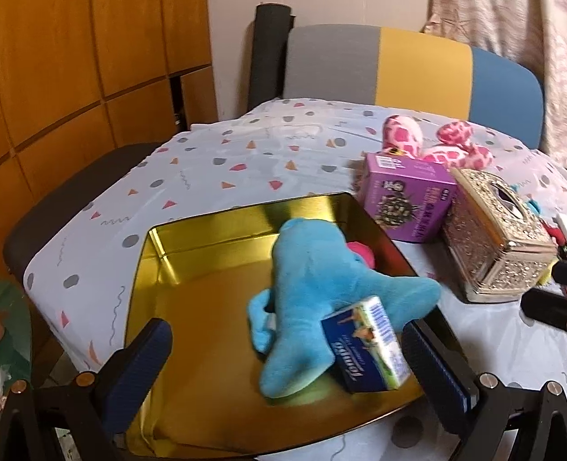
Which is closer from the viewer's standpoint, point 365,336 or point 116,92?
point 365,336

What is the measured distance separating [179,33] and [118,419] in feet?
4.67

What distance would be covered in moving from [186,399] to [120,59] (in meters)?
1.09

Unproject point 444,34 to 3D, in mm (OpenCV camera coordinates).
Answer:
(708, -879, 834)

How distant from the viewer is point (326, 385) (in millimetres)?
220

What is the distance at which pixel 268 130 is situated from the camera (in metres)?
0.68

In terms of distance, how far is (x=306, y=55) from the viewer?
3.171ft

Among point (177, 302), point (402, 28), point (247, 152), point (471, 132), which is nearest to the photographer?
point (177, 302)

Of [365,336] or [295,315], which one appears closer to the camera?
[365,336]

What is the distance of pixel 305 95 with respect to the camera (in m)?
1.03

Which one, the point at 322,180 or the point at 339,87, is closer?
the point at 322,180

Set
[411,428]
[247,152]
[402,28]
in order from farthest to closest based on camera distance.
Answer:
1. [402,28]
2. [247,152]
3. [411,428]

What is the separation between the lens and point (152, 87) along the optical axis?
3.130 feet

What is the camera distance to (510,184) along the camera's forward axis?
50.9 centimetres

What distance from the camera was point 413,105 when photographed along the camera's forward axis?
0.89 metres

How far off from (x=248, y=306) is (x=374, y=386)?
0.484 ft

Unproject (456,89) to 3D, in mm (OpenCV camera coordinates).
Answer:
(654, -545, 798)

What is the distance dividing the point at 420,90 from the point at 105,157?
113.1cm

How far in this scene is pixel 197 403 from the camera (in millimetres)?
208

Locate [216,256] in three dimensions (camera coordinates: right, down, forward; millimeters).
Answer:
(-90, 35, 360)

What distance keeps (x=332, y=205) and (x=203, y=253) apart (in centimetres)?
19.0

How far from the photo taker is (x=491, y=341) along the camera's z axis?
0.756ft

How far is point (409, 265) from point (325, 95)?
94.2 cm
